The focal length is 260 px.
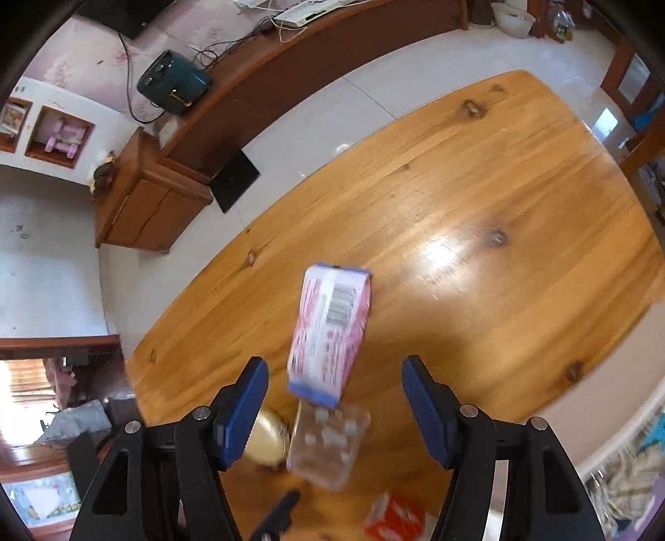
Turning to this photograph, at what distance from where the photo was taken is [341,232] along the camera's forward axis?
18.7 centimetres

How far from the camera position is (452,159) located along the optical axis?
159 millimetres

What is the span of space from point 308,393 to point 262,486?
145mm

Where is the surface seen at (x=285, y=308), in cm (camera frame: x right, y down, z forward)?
(-4.1, 1.1, 20.0)

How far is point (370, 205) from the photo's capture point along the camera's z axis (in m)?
0.18

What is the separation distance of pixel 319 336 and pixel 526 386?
5.95 inches

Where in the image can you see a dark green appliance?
[172,83]

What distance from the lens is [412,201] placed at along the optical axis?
0.17 m

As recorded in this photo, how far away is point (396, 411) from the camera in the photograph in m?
0.17

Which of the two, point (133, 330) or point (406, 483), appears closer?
point (406, 483)

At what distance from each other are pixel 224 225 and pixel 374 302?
1.12 metres

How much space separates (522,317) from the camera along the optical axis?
0.14 m

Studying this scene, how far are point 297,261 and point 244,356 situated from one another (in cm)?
9.7

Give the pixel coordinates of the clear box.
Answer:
[328,447]

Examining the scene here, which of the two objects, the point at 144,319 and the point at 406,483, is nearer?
the point at 406,483

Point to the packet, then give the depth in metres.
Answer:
[330,328], 0.166 metres

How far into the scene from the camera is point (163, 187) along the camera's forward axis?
0.86 metres

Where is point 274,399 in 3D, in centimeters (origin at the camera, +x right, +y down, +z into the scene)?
(-5.2, 8.9, 20.1)

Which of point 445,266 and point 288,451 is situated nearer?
point 445,266

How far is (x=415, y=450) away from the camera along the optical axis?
158mm
